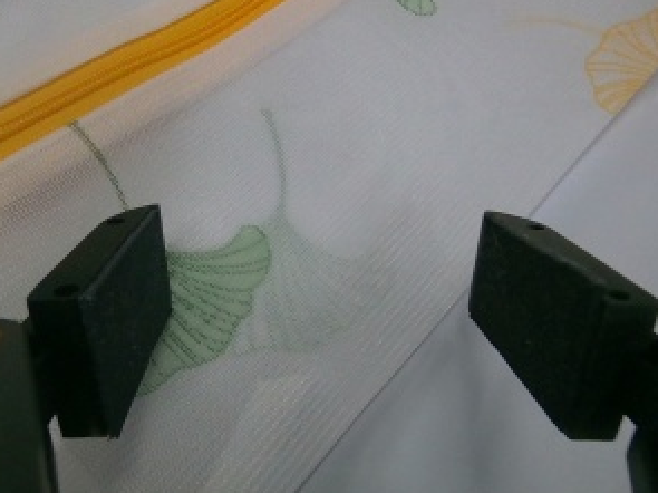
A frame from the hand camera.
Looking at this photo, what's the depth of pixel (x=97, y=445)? about 92 mm
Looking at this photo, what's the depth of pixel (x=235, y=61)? about 157 mm
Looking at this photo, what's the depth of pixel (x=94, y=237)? about 86 mm
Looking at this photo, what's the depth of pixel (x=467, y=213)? about 154 mm
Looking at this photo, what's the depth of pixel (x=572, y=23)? about 200 mm
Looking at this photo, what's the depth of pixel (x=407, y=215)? about 148 mm
